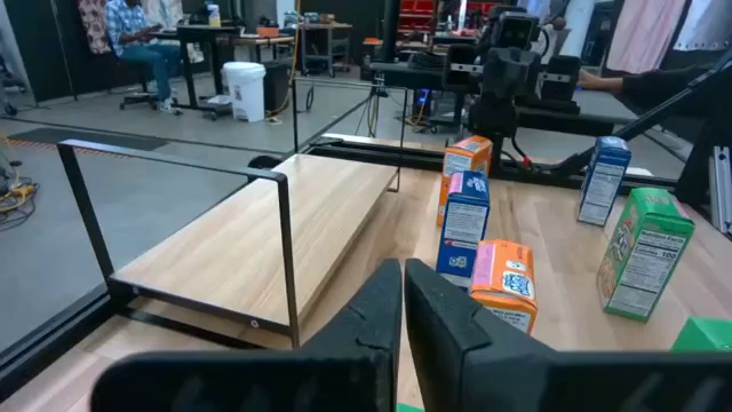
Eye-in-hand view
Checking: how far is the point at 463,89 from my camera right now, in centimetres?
56.1 centimetres or so.
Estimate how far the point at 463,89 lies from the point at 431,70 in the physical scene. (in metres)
Around 0.604 metres.
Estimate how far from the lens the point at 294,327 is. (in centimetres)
It's about 31.1 centimetres away.
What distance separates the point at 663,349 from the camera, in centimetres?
The depth is 35.3 centimetres.
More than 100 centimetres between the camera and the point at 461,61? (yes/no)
No
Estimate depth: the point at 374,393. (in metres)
Approximately 0.036 metres.
